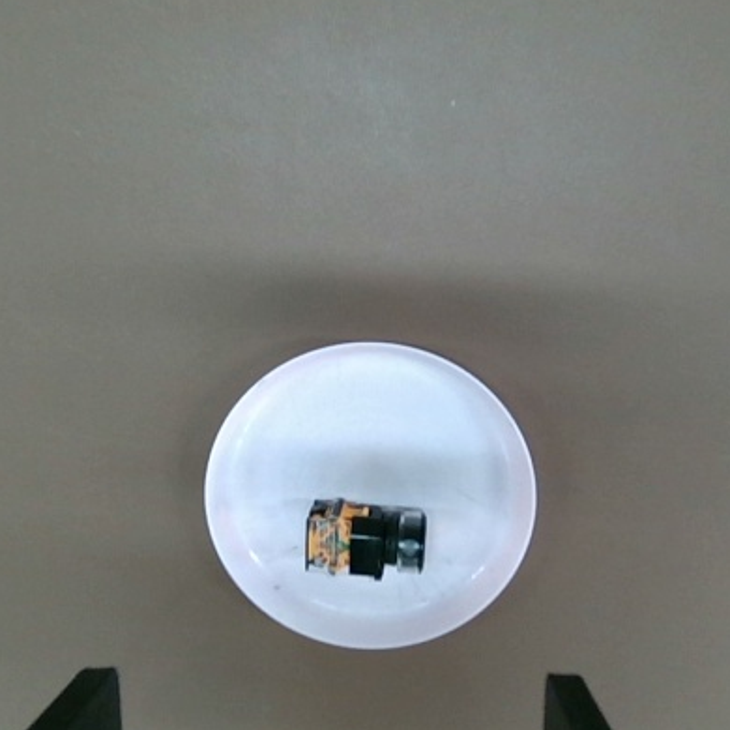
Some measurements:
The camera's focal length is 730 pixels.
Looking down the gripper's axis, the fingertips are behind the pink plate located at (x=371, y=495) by two hundred fifty-seven millimetres.
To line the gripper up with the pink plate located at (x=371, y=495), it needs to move five millimetres right.
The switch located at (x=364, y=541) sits two hundred thirty-three millimetres from the gripper's fingertips.
